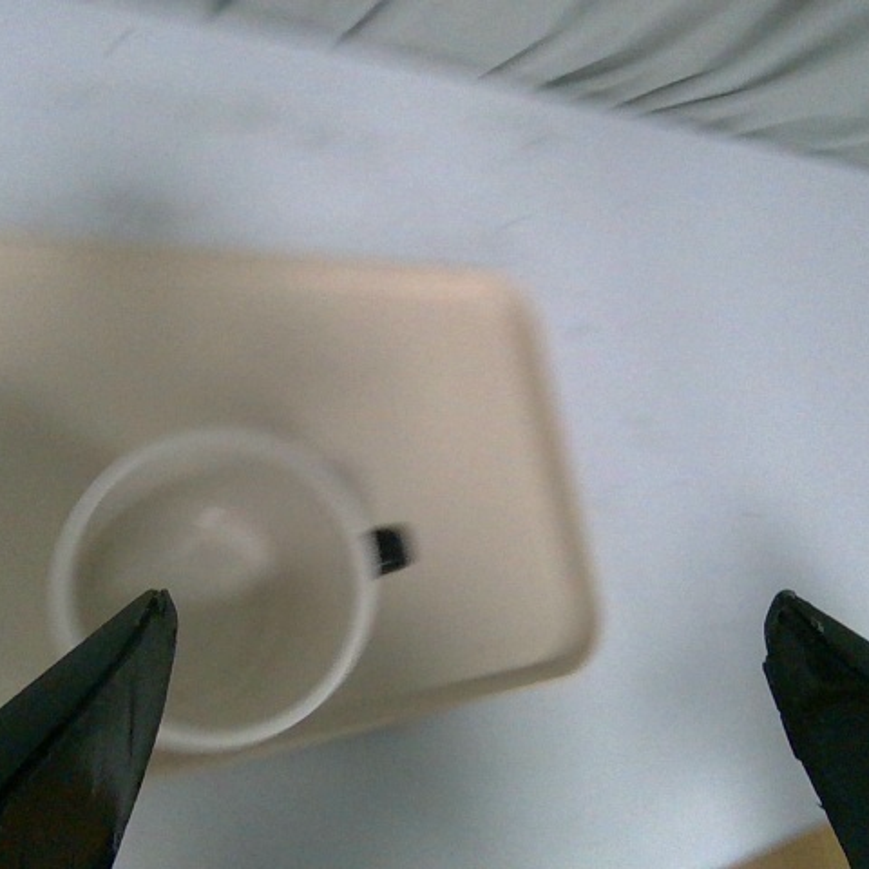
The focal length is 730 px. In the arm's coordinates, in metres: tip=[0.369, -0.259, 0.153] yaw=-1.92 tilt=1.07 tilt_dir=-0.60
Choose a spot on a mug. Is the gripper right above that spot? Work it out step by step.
Mug: at (214, 583)
Where the gripper would land: (211, 715)
Error right in the picture ~ 0.009 m
Error up in the picture ~ 0.059 m
Picture right, in the arm's axes = (cos(yaw), sin(yaw)) = (cos(-1.92), sin(-1.92)) = (-0.342, -0.940)
Picture up, in the arm's axes = (-sin(yaw), cos(yaw)) = (0.940, -0.342)
Move = error right * picture right + error up * picture up = 0.009 * (-0.342, -0.940) + 0.059 * (0.940, -0.342) = (0.052, -0.029) m
Target = tip + move = (0.369, -0.259) + (0.052, -0.029) = (0.421, -0.288) m
Length of the move = sqrt(0.052**2 + (-0.029)**2) = 0.060 m
Lined up (within 0.02 m)? 0.060 >= 0.02, so no
